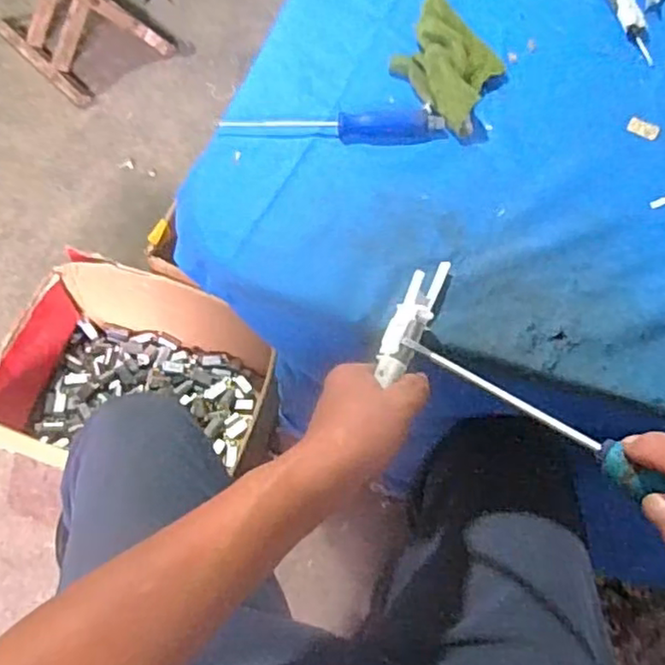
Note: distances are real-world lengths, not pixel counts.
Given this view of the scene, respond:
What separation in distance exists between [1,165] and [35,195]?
0.112 meters

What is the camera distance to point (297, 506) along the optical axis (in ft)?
1.164

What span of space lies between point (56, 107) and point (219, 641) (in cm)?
126.6

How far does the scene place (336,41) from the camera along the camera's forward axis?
0.606 m

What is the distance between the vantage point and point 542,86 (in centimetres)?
60.3

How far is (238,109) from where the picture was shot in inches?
21.95

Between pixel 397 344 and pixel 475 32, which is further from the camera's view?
pixel 475 32

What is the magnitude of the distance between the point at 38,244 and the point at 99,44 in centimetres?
55.2

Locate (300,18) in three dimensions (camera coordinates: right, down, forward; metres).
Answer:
(-0.032, -0.301, 0.625)

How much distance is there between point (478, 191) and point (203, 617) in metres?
0.380

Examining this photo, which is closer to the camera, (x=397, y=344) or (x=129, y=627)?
(x=129, y=627)

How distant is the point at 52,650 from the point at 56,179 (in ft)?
3.902

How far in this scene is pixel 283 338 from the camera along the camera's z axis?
0.504m

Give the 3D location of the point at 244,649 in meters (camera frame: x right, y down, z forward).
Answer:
(-0.062, 0.221, 0.456)

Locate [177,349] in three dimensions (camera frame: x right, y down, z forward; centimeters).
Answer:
(-26.6, 2.8, 110.8)

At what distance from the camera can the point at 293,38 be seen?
61.0 cm

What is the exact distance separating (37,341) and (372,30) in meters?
0.686

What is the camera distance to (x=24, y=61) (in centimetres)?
141.3

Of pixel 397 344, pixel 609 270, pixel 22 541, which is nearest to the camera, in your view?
pixel 397 344

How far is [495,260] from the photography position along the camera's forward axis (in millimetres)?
505

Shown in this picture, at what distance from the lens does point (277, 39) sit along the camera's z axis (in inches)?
23.98

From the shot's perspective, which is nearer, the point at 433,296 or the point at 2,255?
the point at 433,296

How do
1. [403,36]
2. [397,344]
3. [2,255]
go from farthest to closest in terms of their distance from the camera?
[2,255] → [403,36] → [397,344]
